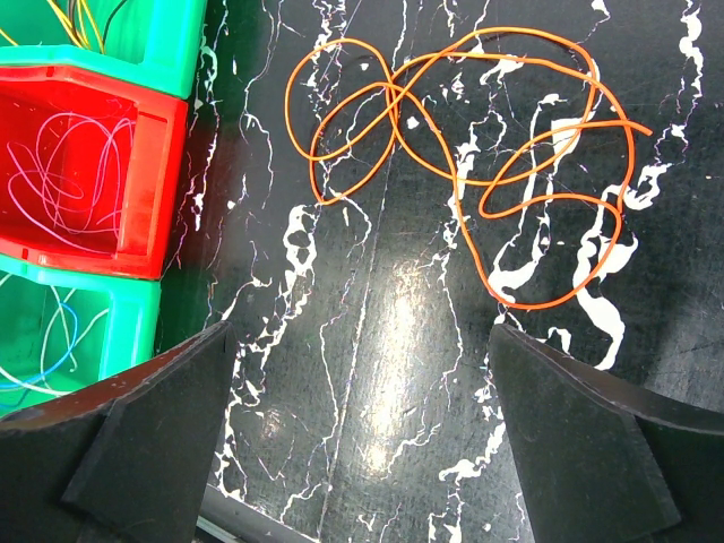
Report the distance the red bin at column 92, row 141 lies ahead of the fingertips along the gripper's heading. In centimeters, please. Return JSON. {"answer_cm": 24.1}
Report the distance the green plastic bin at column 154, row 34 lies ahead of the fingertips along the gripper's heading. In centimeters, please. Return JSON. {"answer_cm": 21.1}
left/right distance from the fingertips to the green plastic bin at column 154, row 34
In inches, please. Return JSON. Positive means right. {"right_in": -5.1}
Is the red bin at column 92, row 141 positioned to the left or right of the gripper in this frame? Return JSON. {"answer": "left"}
